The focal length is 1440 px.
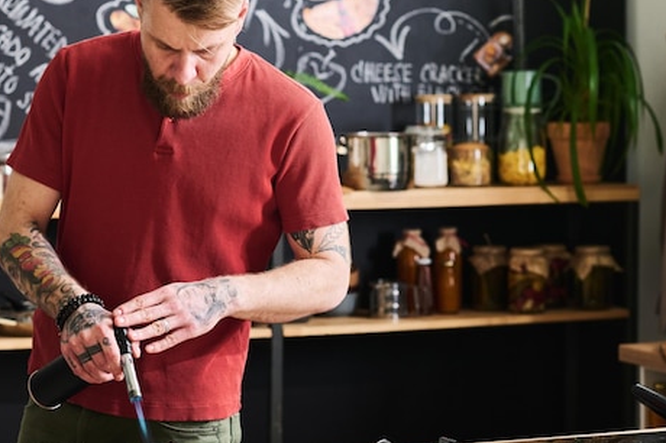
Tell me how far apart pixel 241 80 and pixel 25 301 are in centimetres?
178

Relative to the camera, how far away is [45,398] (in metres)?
2.38

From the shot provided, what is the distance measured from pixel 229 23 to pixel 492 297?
247 centimetres

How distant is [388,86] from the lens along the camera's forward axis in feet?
15.9

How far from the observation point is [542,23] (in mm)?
5039

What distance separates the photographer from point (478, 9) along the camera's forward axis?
4.95m

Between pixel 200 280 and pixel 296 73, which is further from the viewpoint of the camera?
pixel 296 73

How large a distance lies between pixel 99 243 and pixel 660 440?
1099 millimetres

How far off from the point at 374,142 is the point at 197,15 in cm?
206

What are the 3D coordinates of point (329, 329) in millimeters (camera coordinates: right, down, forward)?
(-11, 332, 4423)

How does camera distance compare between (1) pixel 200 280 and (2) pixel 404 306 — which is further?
(2) pixel 404 306

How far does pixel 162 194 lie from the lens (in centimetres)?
260

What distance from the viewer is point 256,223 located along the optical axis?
268 cm

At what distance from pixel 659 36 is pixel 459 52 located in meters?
0.68

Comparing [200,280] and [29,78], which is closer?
[200,280]

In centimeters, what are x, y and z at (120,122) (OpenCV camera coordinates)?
(-39, -18, 263)

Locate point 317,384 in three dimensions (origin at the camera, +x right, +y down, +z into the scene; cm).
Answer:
(-5, 55, 481)

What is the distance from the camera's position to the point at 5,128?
4399 mm

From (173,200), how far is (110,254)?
150 millimetres

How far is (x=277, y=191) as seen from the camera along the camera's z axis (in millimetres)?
2701

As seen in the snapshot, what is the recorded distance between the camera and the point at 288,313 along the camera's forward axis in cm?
266
